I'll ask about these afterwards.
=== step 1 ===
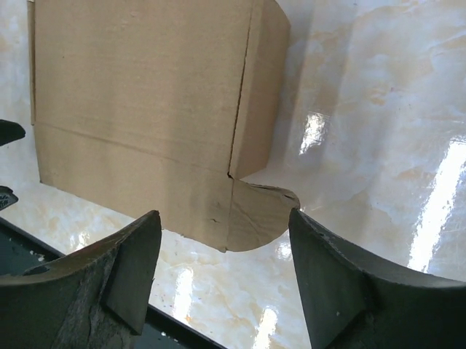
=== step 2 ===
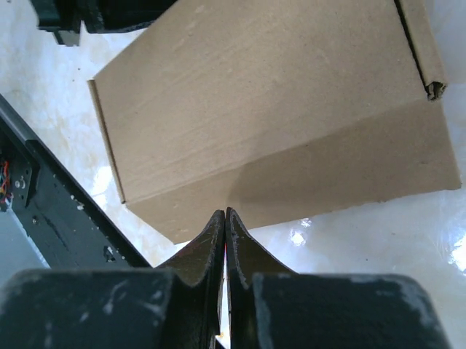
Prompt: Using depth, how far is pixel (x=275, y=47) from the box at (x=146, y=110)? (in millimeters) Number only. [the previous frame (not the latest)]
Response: 82

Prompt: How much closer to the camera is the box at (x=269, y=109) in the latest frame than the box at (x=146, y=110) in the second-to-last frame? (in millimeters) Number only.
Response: 46

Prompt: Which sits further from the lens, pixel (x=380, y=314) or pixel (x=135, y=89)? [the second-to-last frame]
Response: pixel (x=135, y=89)

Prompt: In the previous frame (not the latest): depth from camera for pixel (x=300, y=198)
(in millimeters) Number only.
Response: 190

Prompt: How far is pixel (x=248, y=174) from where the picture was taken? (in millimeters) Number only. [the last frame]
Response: 137

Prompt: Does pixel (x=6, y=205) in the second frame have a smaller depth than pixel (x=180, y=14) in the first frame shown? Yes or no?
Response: No.

